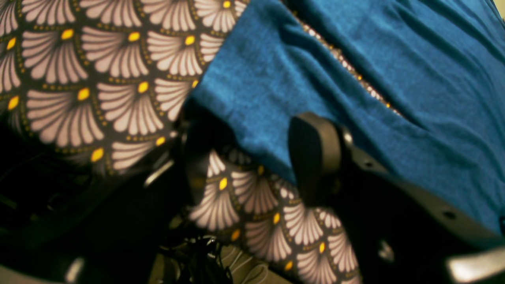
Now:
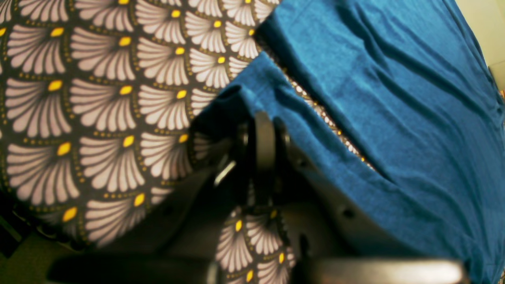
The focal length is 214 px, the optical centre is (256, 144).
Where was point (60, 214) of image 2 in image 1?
[88, 155]
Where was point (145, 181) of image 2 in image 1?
[164, 125]
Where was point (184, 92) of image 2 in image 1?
[192, 38]
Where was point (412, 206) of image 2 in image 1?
[445, 153]
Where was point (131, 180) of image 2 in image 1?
[150, 124]
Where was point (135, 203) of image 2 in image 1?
[157, 145]
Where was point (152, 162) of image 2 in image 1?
[168, 107]
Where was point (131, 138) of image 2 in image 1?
[145, 84]
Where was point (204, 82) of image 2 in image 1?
[211, 26]
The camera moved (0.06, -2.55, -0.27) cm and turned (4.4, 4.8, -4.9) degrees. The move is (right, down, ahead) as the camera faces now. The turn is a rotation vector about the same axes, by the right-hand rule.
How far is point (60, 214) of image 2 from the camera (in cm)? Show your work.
In image 1: (88, 155)
Lens distortion: small
With the camera's turn undone = (88, 155) rotated by (-4.4, -4.8, 4.9) degrees = (55, 157)
Disparity in y = 157 − 214 = -57 px
Pixels from centre = 157 − 144 = 13 px
Depth = (focal length × move down − pixels from centre × move ahead) / disparity = (214 × (-2.55) − 13 × (-0.27)) / (-57) = (-545.7 − (-3.51)) / (-57) = -542.19 / (-57) = 9.5 cm
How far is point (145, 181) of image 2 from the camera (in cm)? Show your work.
In image 1: (164, 125)
Lens distortion: small
With the camera's turn undone = (164, 125) rotated by (-4.4, -4.8, 4.9) degrees = (144, 132)
Disparity in y = 132 − 181 = -49 px
Pixels from centre = 132 − 144 = -12 px
Depth = (focal length × move down − pixels from centre × move ahead) / disparity = (214 × (-2.55) − (-12) × (-0.27)) / (-49) = (-545.7 − 3.24) / (-49) = -548.94 / (-49) = 11.2 cm
